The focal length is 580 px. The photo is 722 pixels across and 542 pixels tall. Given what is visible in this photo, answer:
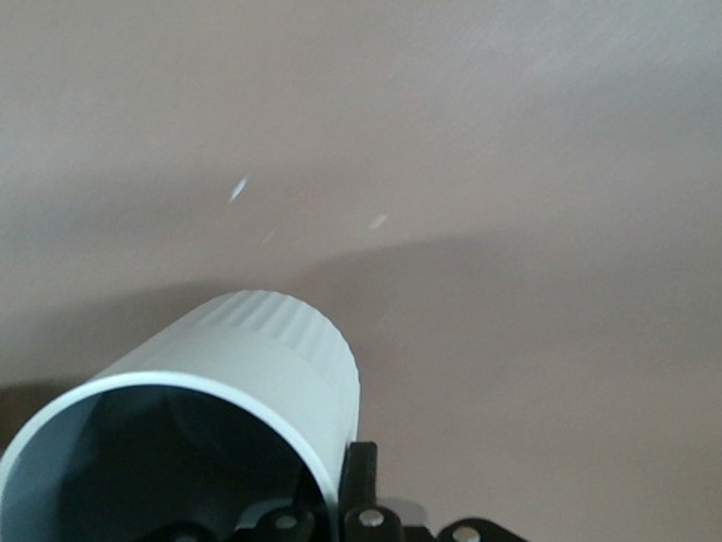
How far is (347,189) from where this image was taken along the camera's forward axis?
268mm

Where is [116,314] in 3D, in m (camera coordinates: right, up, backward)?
(-0.119, -0.021, -0.285)

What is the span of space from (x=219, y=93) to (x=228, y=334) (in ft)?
0.440

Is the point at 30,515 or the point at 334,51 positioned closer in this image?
the point at 30,515

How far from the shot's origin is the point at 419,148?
0.861 feet

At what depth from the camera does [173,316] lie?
0.936 ft

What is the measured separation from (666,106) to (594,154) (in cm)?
3.8

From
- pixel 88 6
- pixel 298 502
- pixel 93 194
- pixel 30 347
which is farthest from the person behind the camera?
pixel 30 347

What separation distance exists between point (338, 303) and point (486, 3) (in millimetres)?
151

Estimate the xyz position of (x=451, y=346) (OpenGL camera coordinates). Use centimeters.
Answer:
(4.6, -3.8, -28.9)

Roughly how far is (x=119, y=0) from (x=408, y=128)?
0.135 metres

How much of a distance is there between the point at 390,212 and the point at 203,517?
5.87 inches

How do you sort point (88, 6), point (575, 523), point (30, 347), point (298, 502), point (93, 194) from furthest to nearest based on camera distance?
point (575, 523)
point (30, 347)
point (93, 194)
point (88, 6)
point (298, 502)

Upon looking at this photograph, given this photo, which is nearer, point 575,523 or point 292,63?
point 292,63

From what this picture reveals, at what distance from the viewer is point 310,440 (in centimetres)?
13.5

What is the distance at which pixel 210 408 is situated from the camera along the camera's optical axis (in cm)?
22.7

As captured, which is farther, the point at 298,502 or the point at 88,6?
the point at 88,6

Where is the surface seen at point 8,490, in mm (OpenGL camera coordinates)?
(-83, -52, -138)

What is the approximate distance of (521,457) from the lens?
0.307 m

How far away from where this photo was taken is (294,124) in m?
0.260

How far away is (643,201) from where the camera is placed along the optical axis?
0.883 feet

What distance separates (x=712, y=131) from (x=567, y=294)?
10.0cm

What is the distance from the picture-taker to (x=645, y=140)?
10.29 inches
